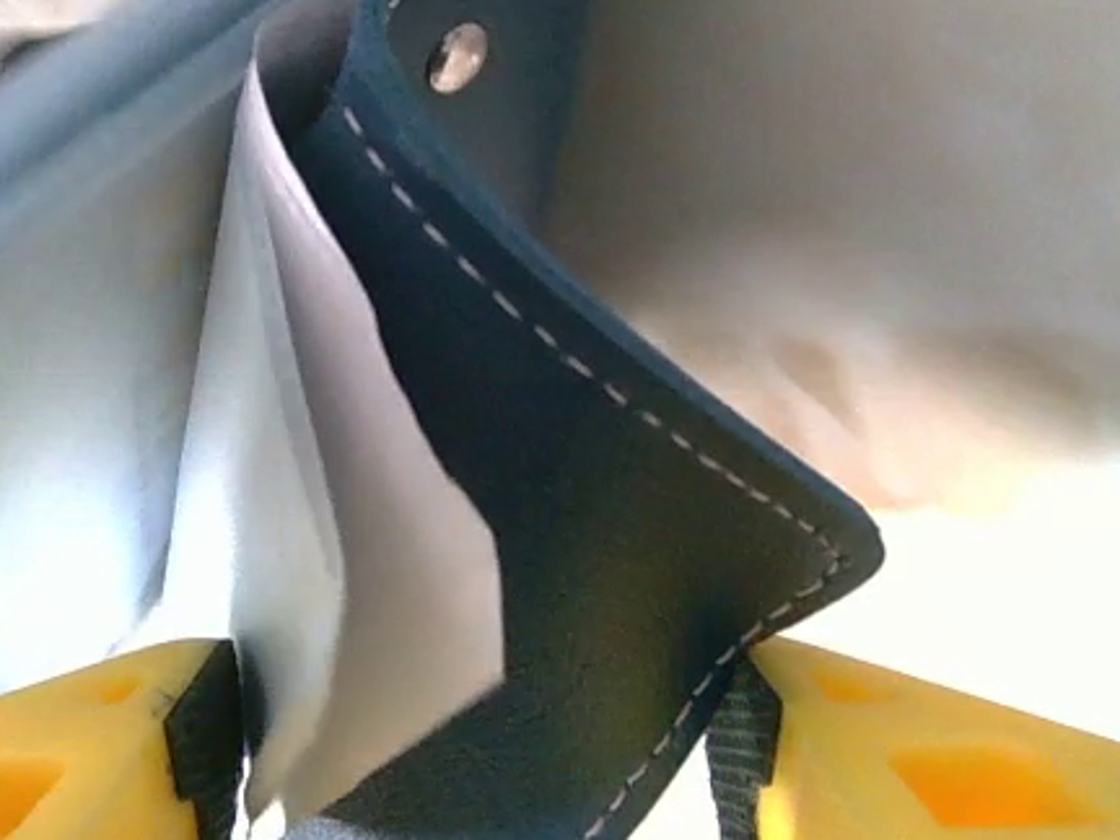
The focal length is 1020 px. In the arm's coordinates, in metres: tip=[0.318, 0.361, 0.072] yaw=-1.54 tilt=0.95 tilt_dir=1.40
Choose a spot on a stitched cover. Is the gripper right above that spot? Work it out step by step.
Stitched cover: pixel (605, 525)
Spot straight below the gripper: (479, 686)
Offset right in the picture: about 0.014 m
Offset up in the picture: about 0.022 m
Picture right, in the arm's axes = (cos(yaw), sin(yaw)) = (cos(-1.54), sin(-1.54)) = (0.031, -1.000)
Picture up, in the arm's axes = (-sin(yaw), cos(yaw)) = (1.000, 0.031)
Move = offset right * picture right + offset up * picture up = 0.014 * (0.031, -1.000) + 0.022 * (1.000, 0.031) = (0.022, -0.013) m
Target = tip + move = (0.318, 0.361) + (0.022, -0.013) = (0.340, 0.348) m
Distance to move = sqrt(0.022^2 + (-0.013)^2) = 0.026 m
Lined up (within 0.02 m)? 0.026 >= 0.02, so no
